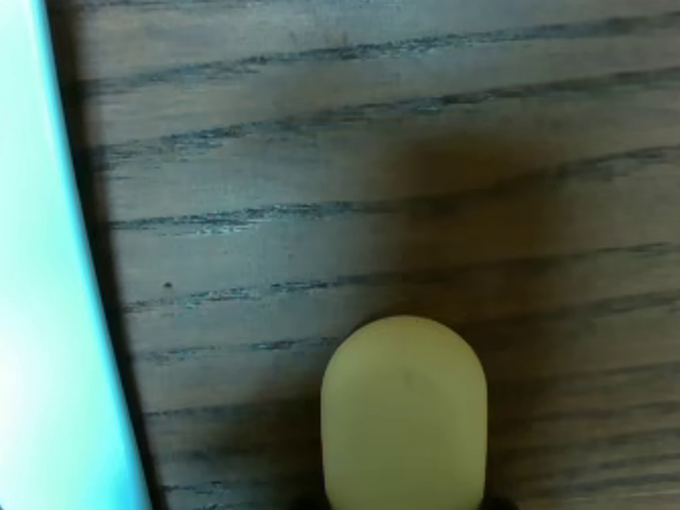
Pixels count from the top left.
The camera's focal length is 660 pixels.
Operator: Give the depth of the point at (654,242) relative to the camera.
Robot: 8.7 centimetres.
Operator: Is the point at (463,299) in excess of 4 centimetres from the lens? Yes or no?
Robot: Yes.
Operator: Please report the distance between the lens and the point at (275,462).
Robot: 9.5 centimetres.
Operator: I want to know how far the point at (358,443) is from the camera.
Robot: 8.5 centimetres.
Operator: Estimate, in the real 3D scene, the distance from the point at (275,462) to the point at (478,25).
Robot: 6.6 centimetres.
